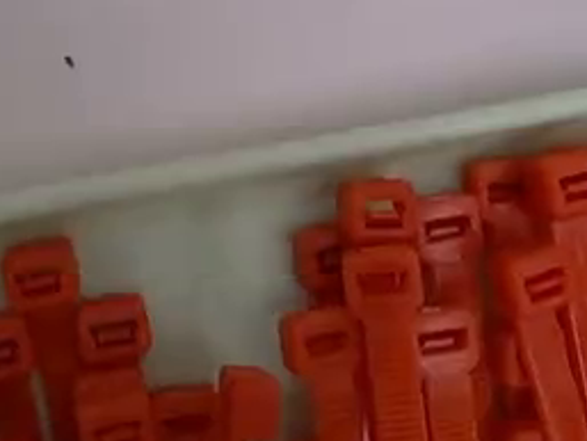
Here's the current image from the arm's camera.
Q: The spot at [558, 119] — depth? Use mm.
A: 123 millimeters.
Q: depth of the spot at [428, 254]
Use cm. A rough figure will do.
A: 12 centimeters.
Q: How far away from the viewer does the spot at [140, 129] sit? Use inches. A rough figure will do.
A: 5 inches.
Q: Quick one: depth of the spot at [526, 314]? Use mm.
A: 118 millimeters.
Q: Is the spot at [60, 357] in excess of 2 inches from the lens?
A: Yes.
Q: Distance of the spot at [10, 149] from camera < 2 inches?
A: No.
